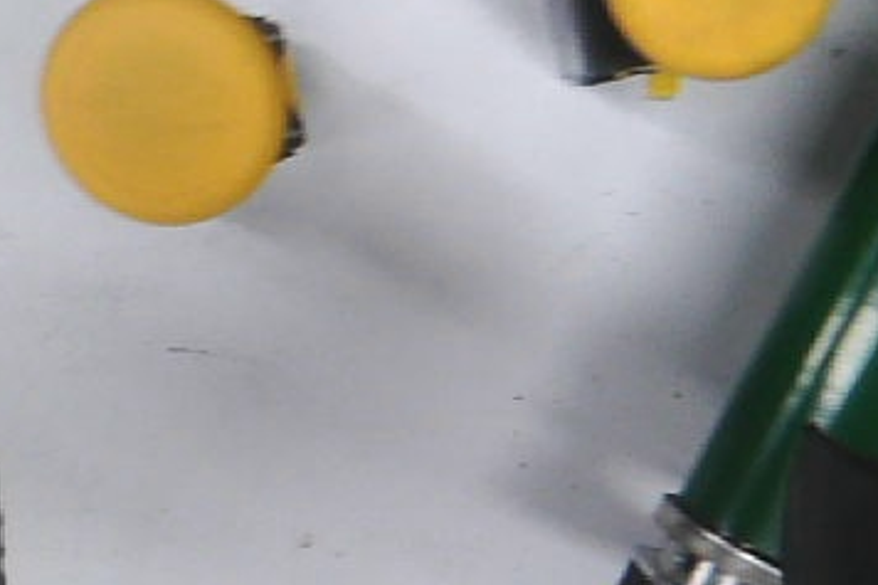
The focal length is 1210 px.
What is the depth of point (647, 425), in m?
0.278
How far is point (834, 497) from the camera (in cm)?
10.4
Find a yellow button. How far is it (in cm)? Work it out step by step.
Pixel: (166, 90)
Opposite edges: (77, 13), (253, 189)
Apparent size = sqrt((253 - 77)^2 + (189 - 13)^2) = 249 px
True size ≈ 3.8 cm
Depth = focal length * true size / apparent size = 1210 * 3.8 / 249 = 18.5 cm
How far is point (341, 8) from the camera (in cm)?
26.2
